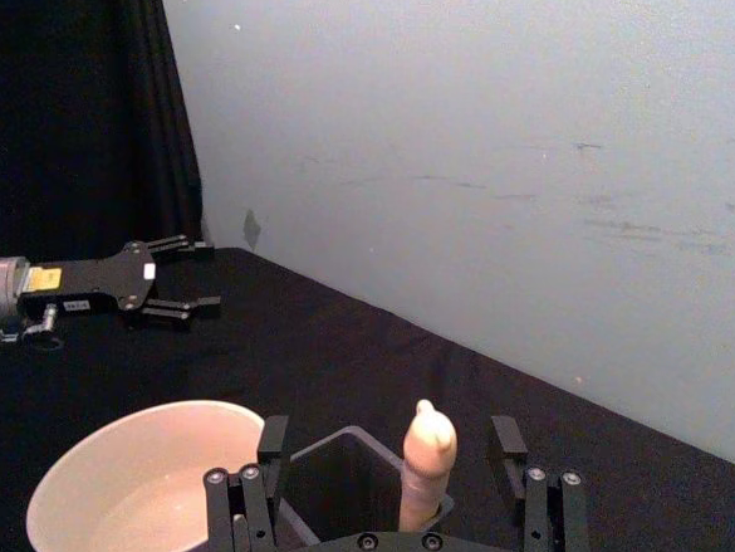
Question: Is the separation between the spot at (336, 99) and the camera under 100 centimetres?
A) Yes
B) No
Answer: A

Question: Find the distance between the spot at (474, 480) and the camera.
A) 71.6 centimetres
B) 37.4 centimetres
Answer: B

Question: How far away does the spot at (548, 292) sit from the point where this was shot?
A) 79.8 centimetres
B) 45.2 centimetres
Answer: B

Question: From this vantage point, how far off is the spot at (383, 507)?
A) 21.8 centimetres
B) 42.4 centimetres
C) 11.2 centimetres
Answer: A

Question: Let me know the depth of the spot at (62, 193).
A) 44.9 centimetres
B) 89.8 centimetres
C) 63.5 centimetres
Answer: B

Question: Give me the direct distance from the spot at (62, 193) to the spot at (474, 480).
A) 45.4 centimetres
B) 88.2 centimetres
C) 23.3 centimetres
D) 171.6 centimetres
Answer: B

